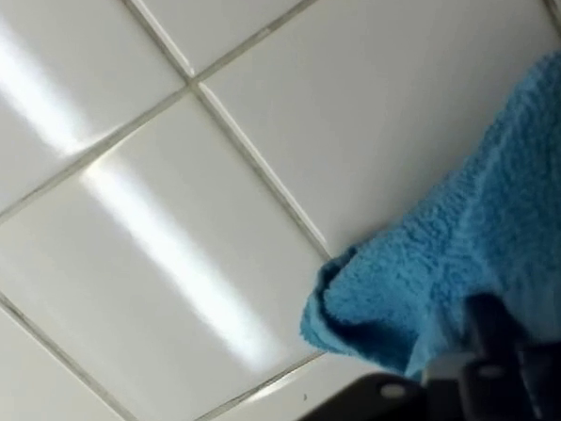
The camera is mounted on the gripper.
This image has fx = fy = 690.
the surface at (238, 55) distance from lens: 23.3 cm.
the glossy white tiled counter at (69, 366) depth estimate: 29.0 cm.
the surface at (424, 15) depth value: 22.1 cm.
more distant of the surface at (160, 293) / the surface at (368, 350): The surface at (160, 293).
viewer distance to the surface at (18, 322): 28.3 cm.
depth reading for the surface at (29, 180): 25.9 cm.
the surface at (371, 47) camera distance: 22.7 cm.
